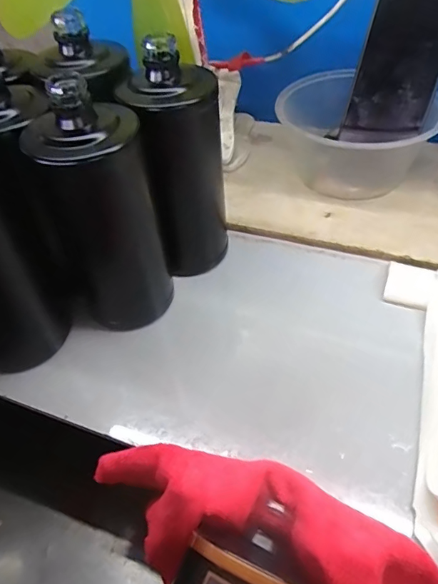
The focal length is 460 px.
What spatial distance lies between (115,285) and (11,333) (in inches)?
3.84

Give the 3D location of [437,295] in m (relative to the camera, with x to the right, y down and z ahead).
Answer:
(0.186, 0.003, 0.389)

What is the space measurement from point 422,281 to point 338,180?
6.55 inches

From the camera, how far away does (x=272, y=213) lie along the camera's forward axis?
481 mm

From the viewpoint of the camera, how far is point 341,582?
0.249 meters

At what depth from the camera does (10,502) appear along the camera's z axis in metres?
0.420

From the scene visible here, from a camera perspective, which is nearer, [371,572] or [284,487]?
[371,572]

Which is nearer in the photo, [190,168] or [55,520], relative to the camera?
[190,168]

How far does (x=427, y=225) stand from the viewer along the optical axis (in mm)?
456

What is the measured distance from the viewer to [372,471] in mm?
306

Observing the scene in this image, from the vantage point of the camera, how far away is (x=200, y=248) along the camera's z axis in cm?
42.8

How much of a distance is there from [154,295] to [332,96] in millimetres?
325

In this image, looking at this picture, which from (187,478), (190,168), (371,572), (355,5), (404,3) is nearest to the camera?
(371,572)

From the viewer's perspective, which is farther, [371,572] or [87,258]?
[87,258]

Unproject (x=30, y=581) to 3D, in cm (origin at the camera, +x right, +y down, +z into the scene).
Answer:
(-15.6, 23.9, 37.8)

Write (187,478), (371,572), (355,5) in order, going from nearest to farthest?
1. (371,572)
2. (187,478)
3. (355,5)

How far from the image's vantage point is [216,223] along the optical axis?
0.423m

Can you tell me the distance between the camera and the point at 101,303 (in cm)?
40.0

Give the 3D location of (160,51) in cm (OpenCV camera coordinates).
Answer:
(-4.1, -17.1, 32.5)

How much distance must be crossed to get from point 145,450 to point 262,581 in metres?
0.113

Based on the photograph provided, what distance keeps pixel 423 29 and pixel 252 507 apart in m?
0.423

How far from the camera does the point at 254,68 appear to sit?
550 mm

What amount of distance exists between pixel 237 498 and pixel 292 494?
0.113ft
